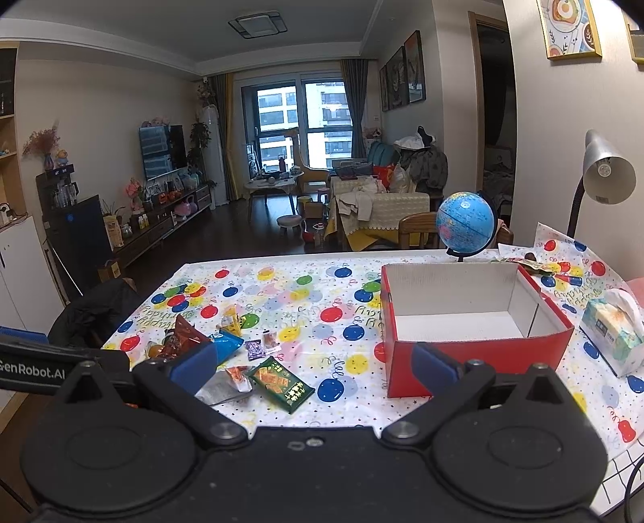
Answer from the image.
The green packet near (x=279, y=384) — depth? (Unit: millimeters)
Around 400 mm.
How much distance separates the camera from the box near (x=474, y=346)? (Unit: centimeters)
Around 32.4 cm.
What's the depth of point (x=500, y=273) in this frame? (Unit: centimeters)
Around 50.0 cm.
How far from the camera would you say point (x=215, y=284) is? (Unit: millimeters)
Around 731 mm.
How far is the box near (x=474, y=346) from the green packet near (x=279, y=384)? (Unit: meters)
Around 0.264 m.
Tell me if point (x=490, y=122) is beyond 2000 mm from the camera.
Yes.
